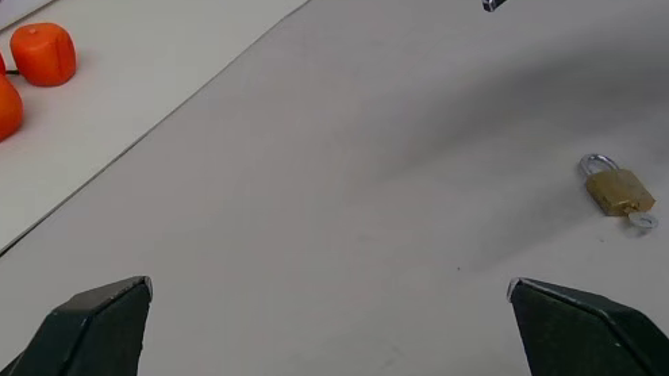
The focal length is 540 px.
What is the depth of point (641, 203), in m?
0.24
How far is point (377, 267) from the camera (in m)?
0.23
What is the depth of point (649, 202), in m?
0.24
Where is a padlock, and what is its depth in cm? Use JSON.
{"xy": [615, 188], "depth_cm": 24.3}
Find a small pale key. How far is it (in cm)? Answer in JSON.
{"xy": [643, 221], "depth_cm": 23.9}
